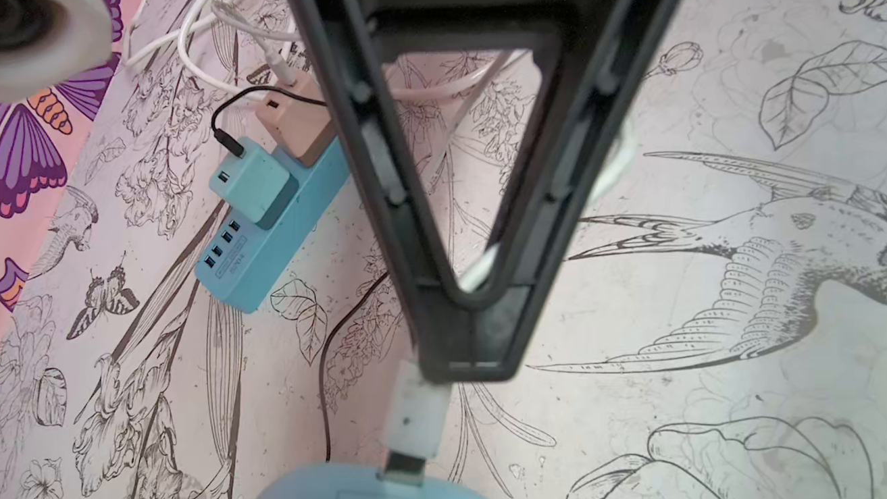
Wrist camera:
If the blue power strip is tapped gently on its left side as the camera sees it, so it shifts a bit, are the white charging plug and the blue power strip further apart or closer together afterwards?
closer together
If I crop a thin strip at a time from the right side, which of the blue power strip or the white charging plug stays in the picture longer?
the blue power strip
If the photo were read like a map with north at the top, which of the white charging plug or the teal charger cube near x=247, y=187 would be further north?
the teal charger cube
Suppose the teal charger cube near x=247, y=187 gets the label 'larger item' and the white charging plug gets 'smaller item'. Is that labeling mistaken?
no
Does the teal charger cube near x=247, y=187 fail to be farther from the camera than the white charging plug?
no
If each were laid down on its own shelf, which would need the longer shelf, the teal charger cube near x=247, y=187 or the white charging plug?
the teal charger cube
